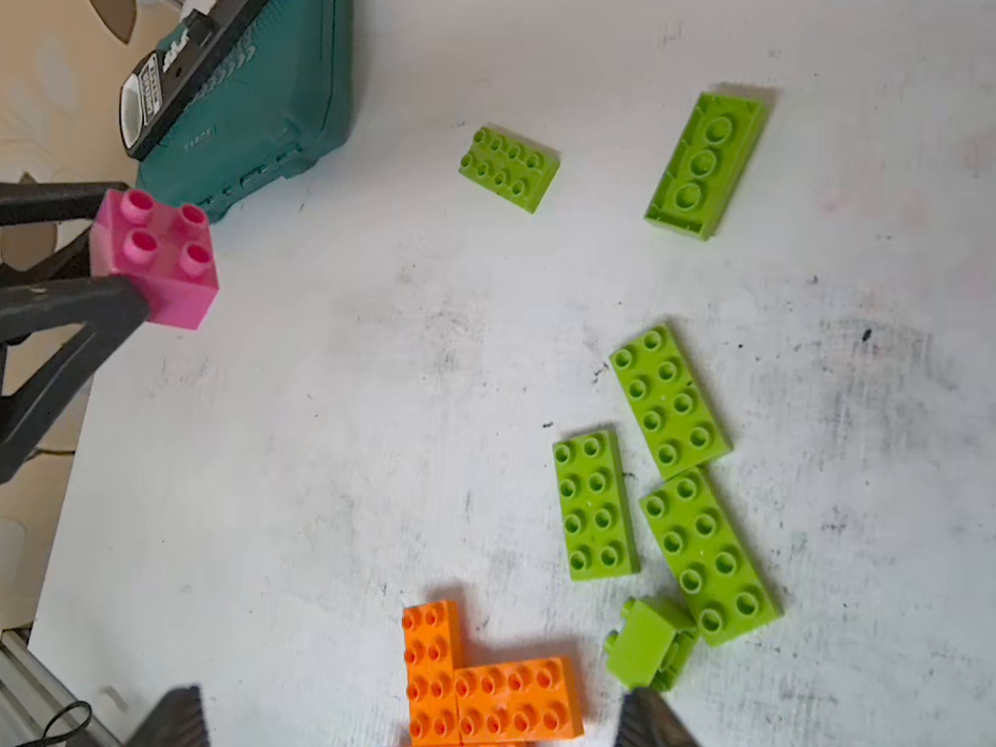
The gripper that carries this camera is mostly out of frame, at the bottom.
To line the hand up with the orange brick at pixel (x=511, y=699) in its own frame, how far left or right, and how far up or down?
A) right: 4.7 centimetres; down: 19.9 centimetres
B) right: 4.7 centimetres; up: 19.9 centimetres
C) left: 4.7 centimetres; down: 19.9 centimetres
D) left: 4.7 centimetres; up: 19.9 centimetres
A)
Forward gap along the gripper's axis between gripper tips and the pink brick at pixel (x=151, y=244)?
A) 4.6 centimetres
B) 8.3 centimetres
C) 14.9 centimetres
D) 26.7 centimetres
C)
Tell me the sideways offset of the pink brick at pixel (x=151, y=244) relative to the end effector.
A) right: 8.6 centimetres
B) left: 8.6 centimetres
B)
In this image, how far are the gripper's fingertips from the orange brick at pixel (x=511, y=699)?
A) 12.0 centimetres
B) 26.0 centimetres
B)
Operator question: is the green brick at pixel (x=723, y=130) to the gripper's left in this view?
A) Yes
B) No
B)
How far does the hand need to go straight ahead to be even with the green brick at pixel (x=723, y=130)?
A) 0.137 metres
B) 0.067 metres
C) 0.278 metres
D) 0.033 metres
C)
